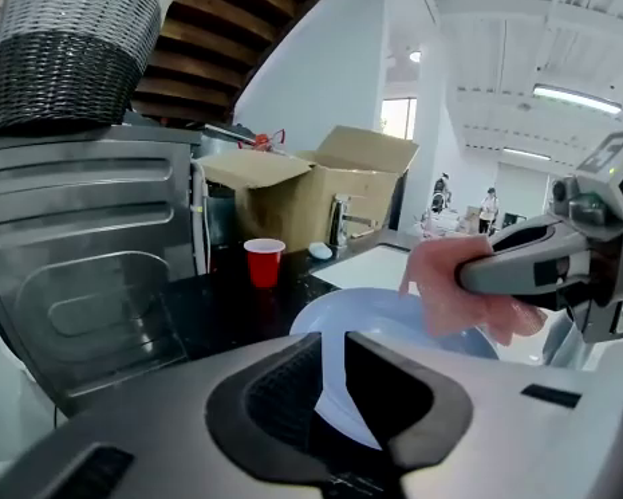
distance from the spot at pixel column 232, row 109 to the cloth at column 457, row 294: 2.615 m
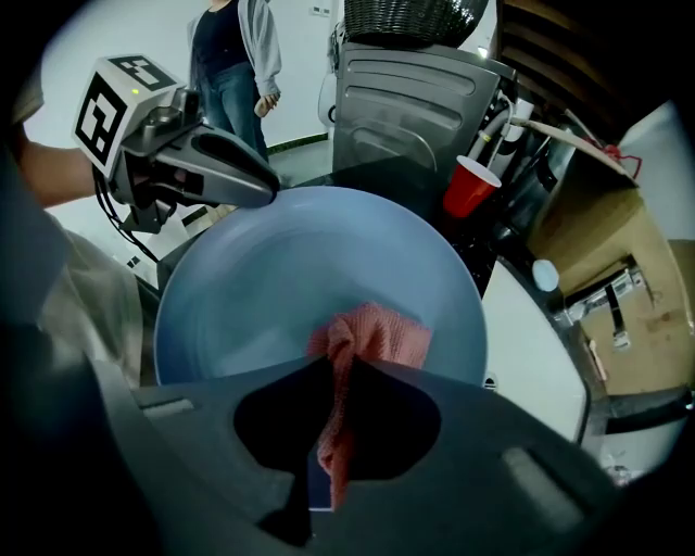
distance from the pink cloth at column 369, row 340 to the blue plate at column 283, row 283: 0.090 m
